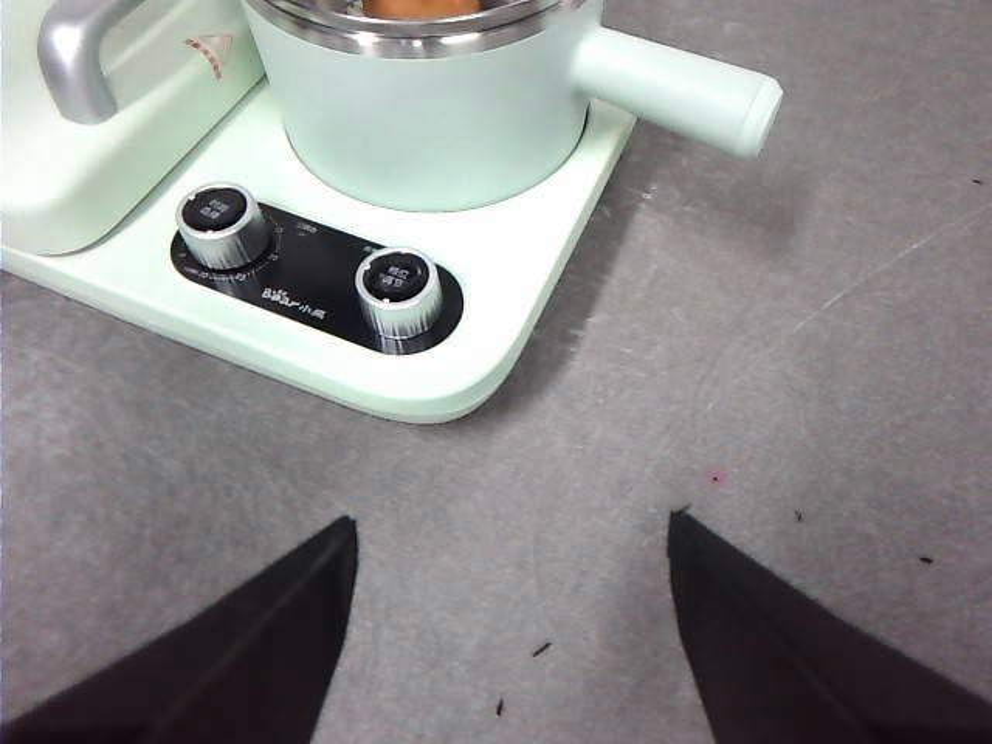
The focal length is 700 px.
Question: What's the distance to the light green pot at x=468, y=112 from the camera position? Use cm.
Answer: 27.8 centimetres

